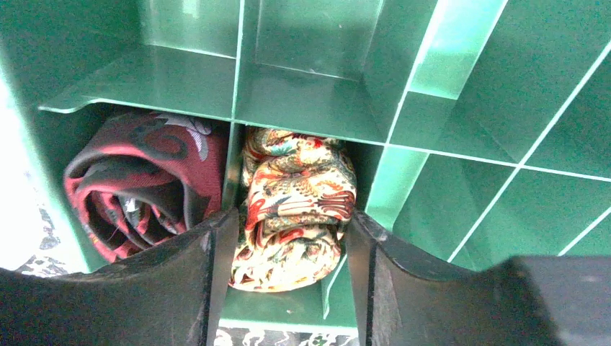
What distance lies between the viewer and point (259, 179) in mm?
133

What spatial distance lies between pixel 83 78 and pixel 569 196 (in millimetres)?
235

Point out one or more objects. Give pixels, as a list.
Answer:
- dark red rolled tie (140,181)

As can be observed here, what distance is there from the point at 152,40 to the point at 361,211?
0.133m

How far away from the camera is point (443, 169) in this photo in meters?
0.186

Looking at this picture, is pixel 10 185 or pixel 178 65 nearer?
pixel 10 185

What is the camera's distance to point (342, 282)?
0.195 m

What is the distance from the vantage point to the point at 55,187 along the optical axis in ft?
0.360

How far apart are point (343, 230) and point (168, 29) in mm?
130

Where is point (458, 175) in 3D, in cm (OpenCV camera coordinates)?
(8.4, 0.0, 17.1)

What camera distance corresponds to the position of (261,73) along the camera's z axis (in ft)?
0.509

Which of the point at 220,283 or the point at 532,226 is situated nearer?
the point at 220,283

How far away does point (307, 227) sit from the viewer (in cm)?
13.7

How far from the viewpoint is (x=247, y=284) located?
0.158m

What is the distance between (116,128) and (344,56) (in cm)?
11.3

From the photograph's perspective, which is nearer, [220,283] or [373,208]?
[220,283]

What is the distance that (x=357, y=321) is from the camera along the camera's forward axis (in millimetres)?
115

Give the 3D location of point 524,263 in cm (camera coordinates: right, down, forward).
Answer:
(2.4, 1.0, 3.4)
